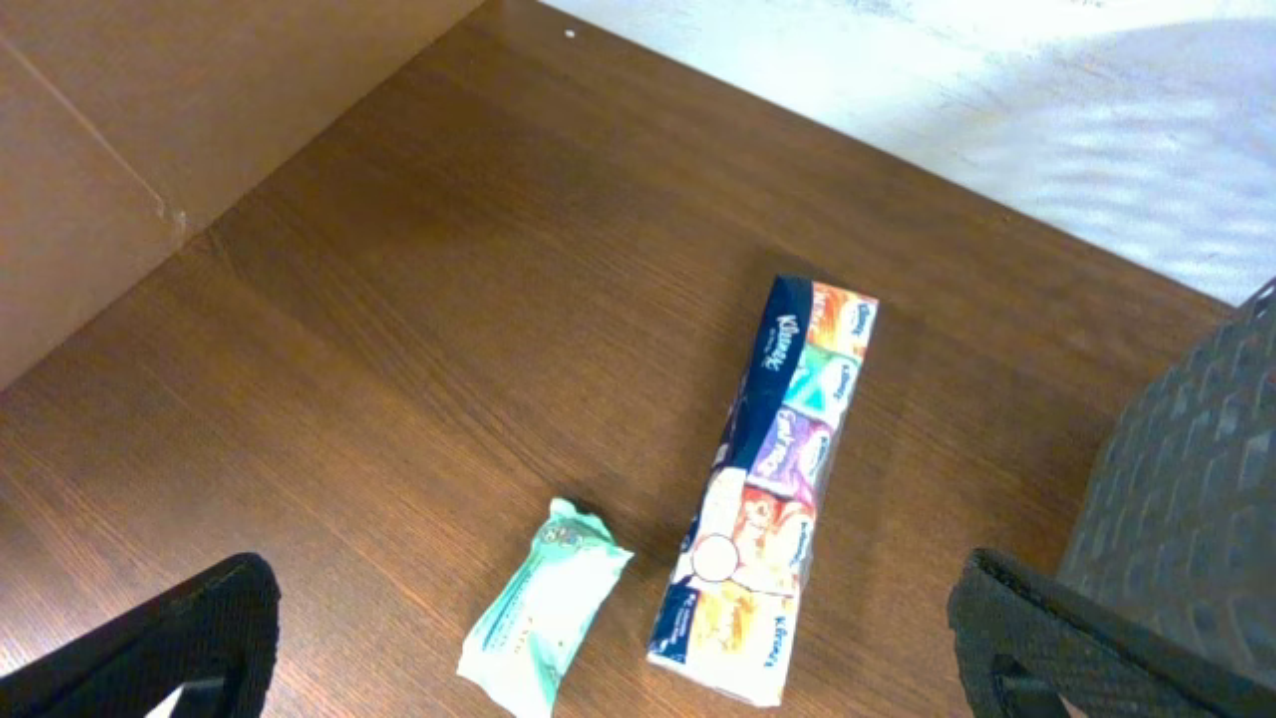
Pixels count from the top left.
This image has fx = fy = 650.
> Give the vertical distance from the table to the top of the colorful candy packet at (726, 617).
64 millimetres
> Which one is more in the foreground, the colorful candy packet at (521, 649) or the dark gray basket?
The dark gray basket
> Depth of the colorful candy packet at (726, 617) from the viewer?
352 millimetres
